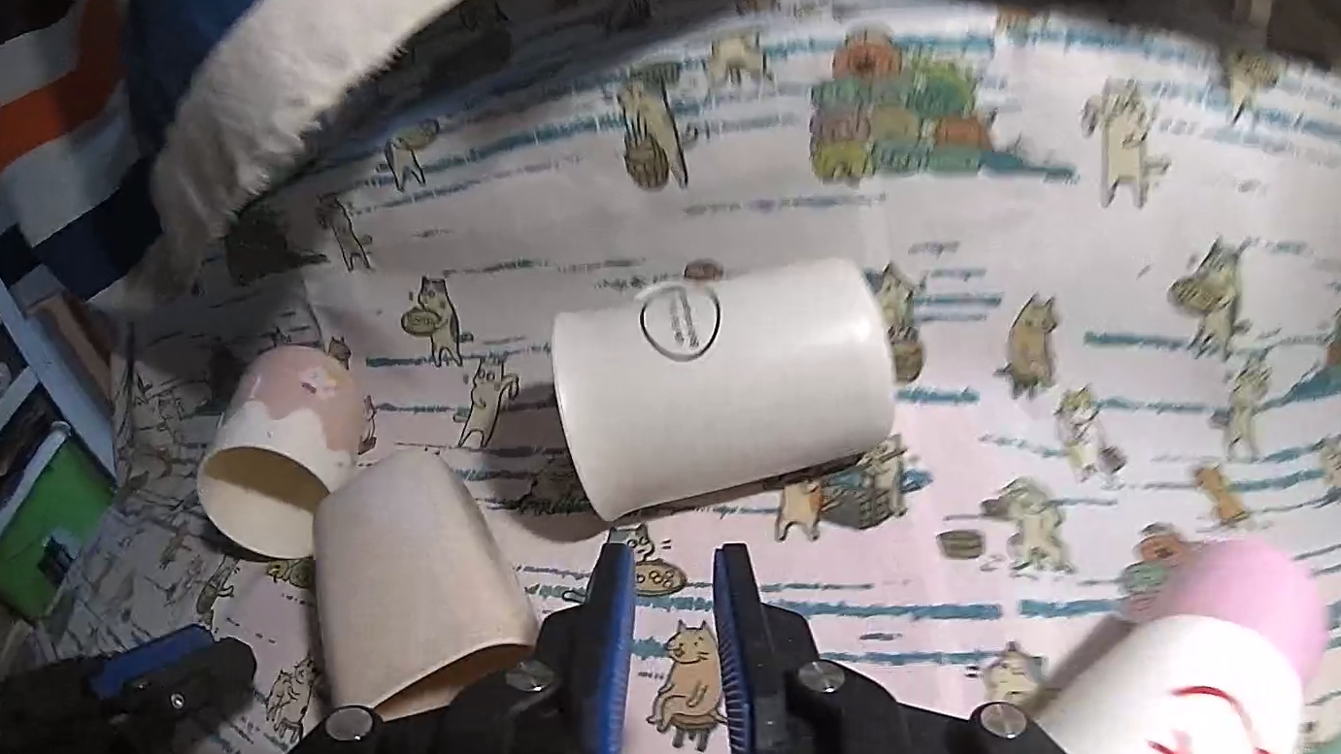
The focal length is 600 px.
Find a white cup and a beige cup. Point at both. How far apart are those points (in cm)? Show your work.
White cup: at (722, 384), depth ≈ 18.9 cm
Beige cup: at (409, 578), depth ≈ 15.2 cm
Difference in the image plane ≈ 10.6 cm
Depth difference = 18.9 - 15.2 = 3.7 cm
Distance = √(difference in the image plane² + depth difference²) = √(10.6² + 3.7²) = 11.2 cm
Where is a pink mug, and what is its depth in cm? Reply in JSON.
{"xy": [284, 448], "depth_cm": 22.8}
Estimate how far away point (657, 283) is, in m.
0.270
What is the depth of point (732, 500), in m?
0.233
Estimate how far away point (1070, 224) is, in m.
0.195
